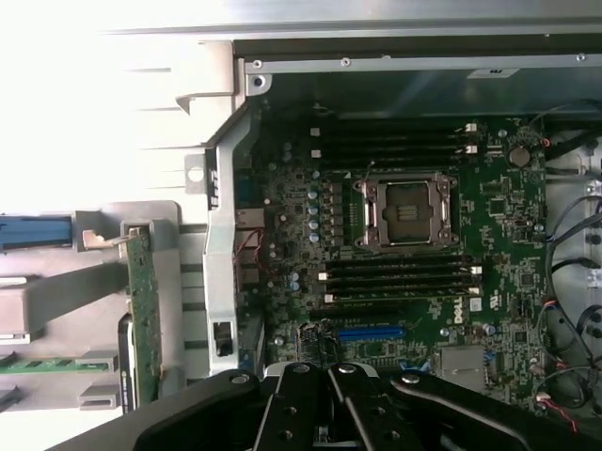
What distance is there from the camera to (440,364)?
368 mm

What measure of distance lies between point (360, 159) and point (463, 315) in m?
0.186

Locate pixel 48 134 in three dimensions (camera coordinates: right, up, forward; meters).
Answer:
(-0.253, 0.096, 0.368)

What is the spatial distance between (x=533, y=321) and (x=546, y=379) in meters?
0.059

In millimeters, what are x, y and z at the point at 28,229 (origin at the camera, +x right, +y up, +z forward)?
(-204, 0, 274)

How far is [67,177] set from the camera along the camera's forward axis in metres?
0.370

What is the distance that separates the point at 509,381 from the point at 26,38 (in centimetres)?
59.4

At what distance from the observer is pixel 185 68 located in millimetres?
204

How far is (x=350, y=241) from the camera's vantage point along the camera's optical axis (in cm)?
36.1

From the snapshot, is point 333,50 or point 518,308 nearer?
point 333,50

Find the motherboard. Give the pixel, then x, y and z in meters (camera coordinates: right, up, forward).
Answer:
(508, 310), at (0.210, -0.081, 0.370)

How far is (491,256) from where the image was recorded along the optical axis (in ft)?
1.203

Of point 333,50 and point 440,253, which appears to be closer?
point 333,50

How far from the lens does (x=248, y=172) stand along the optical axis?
0.352 meters

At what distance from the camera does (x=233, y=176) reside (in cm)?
22.5

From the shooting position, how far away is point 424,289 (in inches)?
14.25

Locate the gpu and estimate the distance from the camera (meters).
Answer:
(141, 315), 0.307 meters

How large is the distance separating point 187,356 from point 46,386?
0.145m

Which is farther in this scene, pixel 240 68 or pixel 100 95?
pixel 100 95
